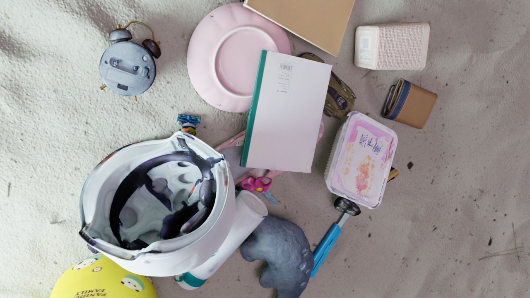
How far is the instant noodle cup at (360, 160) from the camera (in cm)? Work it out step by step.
Opposite edges: (373, 119), (347, 199)
Physical span parallel to the image plane ≈ 17.4 cm
Span in pixels = √((373 - 347)² + (199 - 119)²) = 84 px
Focal length ≈ 380 px
Distance = focal length × physical span / span in pixels = 380 × 17.4 / 84 = 78.7 cm
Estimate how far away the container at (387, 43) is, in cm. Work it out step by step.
Opposite edges: (354, 46), (428, 46)
Physical span parallel to the image plane ≈ 14.3 cm
Span in pixels = 428 - 354 = 74 px
Distance = focal length × physical span / span in pixels = 380 × 14.3 / 74 = 73.4 cm
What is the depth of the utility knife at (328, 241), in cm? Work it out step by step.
Opposite edges: (348, 213), (310, 276)
Physical span parallel to the image plane ≈ 17.0 cm
Span in pixels = √((348 - 310)² + (276 - 213)²) = 74 px
Distance = focal length × physical span / span in pixels = 380 × 17.0 / 74 = 87.3 cm
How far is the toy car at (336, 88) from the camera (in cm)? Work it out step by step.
Opposite edges: (309, 52), (339, 119)
Physical span parallel to the image plane ≈ 14.3 cm
Span in pixels = √((339 - 309)² + (119 - 52)²) = 73 px
Distance = focal length × physical span / span in pixels = 380 × 14.3 / 73 = 74.4 cm
